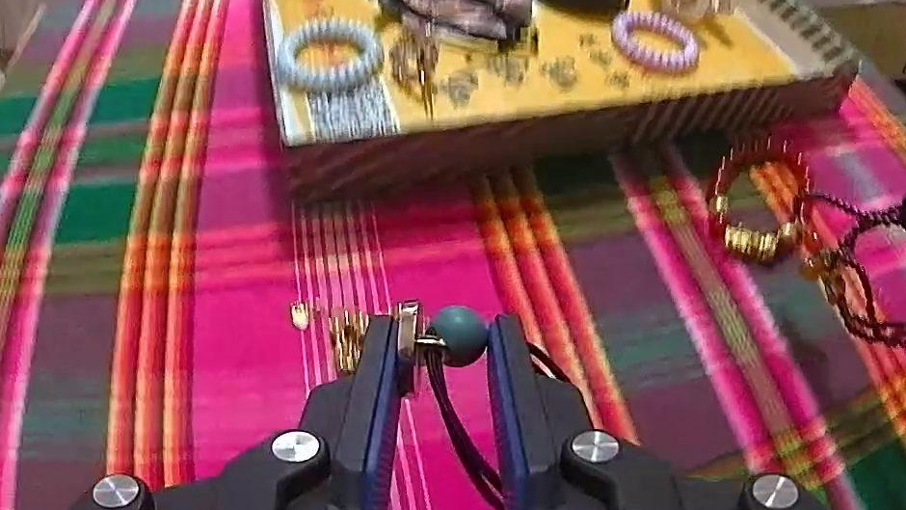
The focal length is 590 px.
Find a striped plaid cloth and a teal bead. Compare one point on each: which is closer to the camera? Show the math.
Striped plaid cloth: pixel (125, 254), depth ~ 20.8 cm
Teal bead: pixel (463, 332), depth ~ 12.1 cm
Depths: 12.1 < 20.8
Closer to the camera: teal bead
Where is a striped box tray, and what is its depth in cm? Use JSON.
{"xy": [779, 44], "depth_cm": 35.0}
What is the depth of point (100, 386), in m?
0.169
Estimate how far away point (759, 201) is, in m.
0.253
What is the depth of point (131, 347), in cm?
18.1
